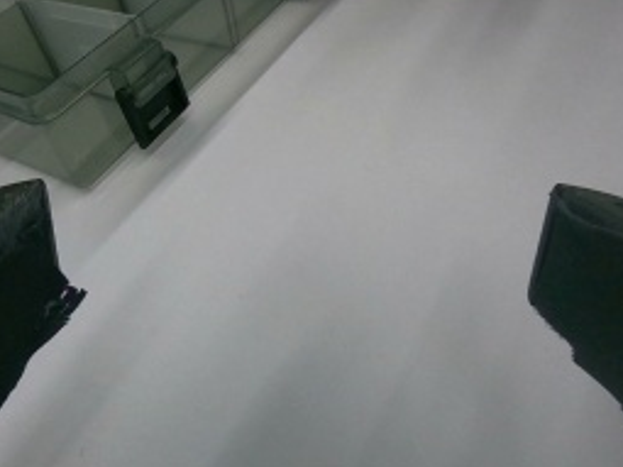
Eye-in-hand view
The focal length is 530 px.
Estimate depth: point (x=269, y=18). [centimetres] A rough figure will do.
around 25cm

What's the depth of point (x=585, y=67) in this frame? [centimetres] A rough figure will do.
around 20cm

Does the gap between the lens and point (x=309, y=279) exceed 7cm? Write 1 for yes and 0 for no.
1

Based on this photo, what's the distance between point (x=585, y=67) and point (x=269, y=18)? [centimetres] A rough figure will do.
around 13cm

